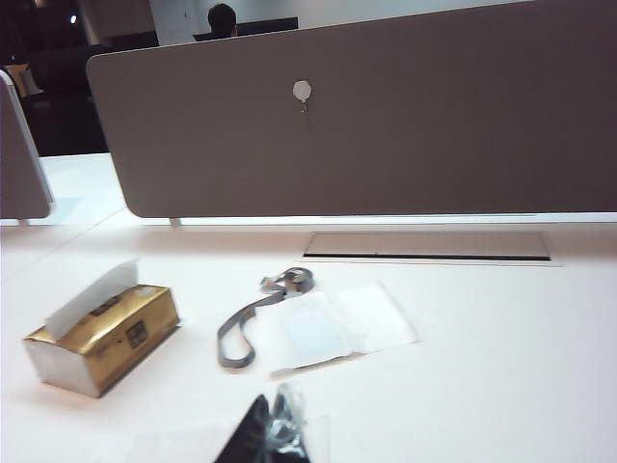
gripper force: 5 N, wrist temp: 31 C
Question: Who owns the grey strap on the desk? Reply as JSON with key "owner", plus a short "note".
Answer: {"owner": null, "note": "can't tell from the photo"}

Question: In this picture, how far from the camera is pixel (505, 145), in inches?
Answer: Approximately 27.2 inches

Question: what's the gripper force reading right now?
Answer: 5 N

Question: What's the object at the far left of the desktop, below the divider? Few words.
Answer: a gold tissue pack

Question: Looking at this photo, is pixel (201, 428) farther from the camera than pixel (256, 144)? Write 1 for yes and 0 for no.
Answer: 0

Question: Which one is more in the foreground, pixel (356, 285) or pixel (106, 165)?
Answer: Pixel (356, 285)

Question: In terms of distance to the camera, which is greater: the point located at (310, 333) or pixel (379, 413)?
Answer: The point located at (310, 333)

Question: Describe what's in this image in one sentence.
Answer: A white desk with a gold tissue pack, a grey strap and a flat white packet on it, in front of a dark divider panel, with the top of someone's head visible behind.

